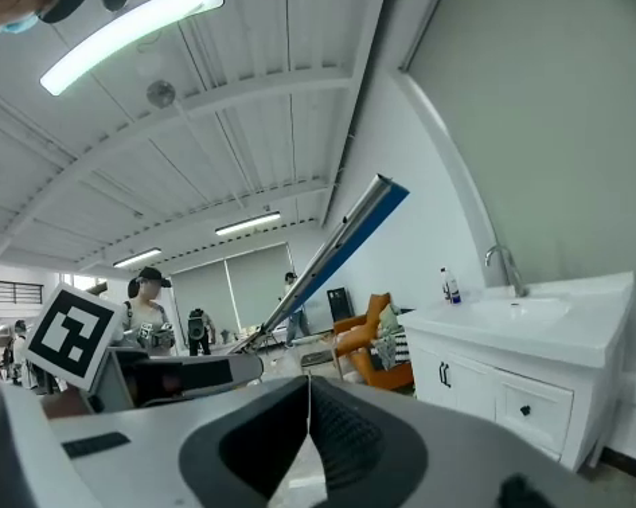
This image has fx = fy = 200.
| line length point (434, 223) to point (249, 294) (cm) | 423.5 |
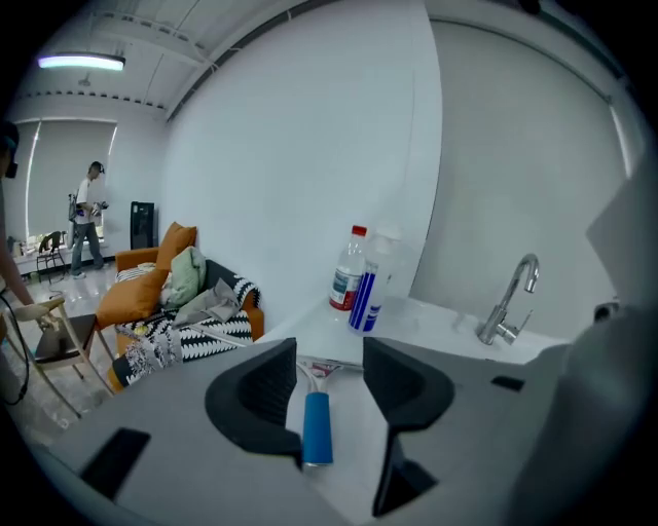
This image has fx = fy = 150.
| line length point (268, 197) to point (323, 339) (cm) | 61.4 |
